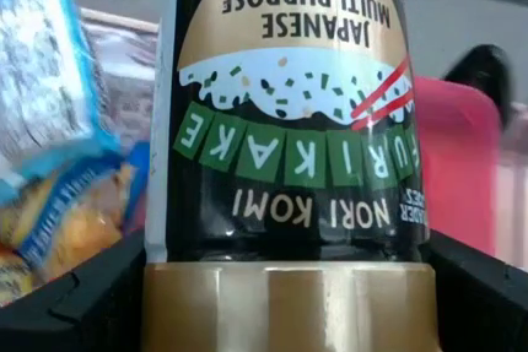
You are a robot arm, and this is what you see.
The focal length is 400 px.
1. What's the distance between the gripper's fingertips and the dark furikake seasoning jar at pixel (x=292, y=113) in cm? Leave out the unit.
4.6
